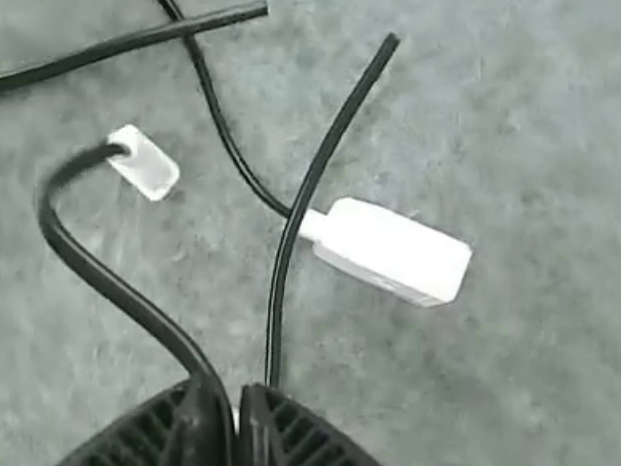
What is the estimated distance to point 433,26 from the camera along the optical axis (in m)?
0.286

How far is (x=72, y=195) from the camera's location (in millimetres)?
244

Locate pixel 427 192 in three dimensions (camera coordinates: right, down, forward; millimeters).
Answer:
(44, -15, 280)

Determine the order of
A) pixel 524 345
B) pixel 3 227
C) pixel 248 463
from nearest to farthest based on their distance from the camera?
pixel 248 463 < pixel 3 227 < pixel 524 345

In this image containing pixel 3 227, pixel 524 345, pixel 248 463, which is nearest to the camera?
pixel 248 463

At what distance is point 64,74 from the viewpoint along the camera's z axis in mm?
246

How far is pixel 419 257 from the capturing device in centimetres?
24.4

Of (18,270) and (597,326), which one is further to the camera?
(597,326)

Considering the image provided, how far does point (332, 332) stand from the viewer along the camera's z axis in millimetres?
265

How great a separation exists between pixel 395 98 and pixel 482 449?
13.7 centimetres

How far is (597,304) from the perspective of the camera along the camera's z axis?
0.973 ft

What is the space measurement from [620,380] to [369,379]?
10.5 cm

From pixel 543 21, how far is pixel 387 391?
15.8 centimetres

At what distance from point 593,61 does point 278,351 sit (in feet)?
0.566

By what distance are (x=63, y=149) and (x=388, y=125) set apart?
119 mm

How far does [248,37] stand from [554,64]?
123 mm

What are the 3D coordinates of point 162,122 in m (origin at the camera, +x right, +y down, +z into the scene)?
(-0.052, -0.039, 0.254)

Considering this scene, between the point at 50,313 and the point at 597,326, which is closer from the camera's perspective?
the point at 50,313

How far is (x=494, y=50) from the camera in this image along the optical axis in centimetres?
29.2

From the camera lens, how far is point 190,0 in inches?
10.23

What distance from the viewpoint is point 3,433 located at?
232mm

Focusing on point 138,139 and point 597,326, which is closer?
point 138,139

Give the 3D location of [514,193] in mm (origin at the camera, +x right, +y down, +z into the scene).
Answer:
(79, -15, 290)
